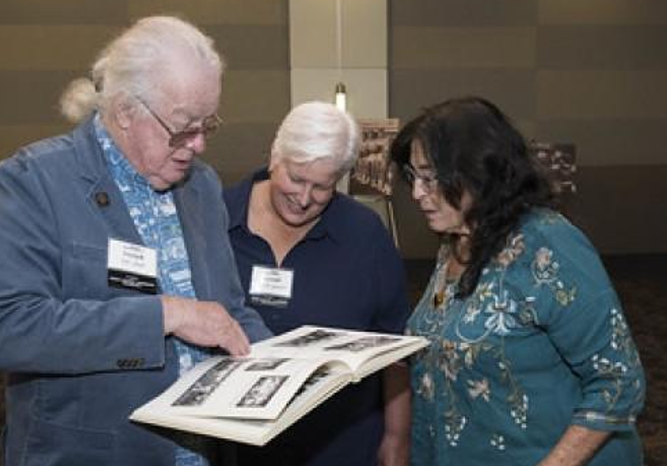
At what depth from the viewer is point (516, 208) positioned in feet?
4.63

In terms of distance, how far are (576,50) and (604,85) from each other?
559mm

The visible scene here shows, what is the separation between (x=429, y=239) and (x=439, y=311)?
25.4 ft

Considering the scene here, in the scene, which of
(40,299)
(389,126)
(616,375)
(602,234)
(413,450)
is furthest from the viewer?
(602,234)

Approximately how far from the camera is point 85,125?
50.7 inches

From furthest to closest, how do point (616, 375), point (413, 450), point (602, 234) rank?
1. point (602, 234)
2. point (413, 450)
3. point (616, 375)

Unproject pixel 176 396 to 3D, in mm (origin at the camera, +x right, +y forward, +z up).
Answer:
(-243, 1144, -253)

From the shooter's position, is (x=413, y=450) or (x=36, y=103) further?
(x=36, y=103)

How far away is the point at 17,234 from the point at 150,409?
0.33 metres

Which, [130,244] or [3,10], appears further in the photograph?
[3,10]

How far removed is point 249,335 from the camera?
4.93 ft

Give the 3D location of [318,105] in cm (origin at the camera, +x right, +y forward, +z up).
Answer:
(-4, 181, 31)

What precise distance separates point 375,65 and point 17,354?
26.4 ft

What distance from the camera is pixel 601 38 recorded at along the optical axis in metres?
9.08

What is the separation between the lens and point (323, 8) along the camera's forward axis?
8644 millimetres

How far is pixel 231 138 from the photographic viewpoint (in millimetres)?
8947

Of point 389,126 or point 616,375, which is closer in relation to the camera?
point 616,375

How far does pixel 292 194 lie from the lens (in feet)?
5.94

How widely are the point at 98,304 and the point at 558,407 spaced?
83 centimetres

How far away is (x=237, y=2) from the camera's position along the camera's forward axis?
28.6ft

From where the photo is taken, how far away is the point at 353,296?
181 centimetres

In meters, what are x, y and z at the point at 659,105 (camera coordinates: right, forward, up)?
(4.08, 9.23, 1.59)

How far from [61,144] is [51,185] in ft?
0.35
